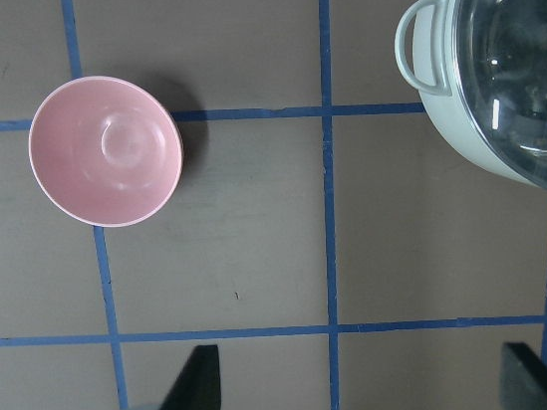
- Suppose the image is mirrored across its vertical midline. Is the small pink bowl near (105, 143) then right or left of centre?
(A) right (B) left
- A
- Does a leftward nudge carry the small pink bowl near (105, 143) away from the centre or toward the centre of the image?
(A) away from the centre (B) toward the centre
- A
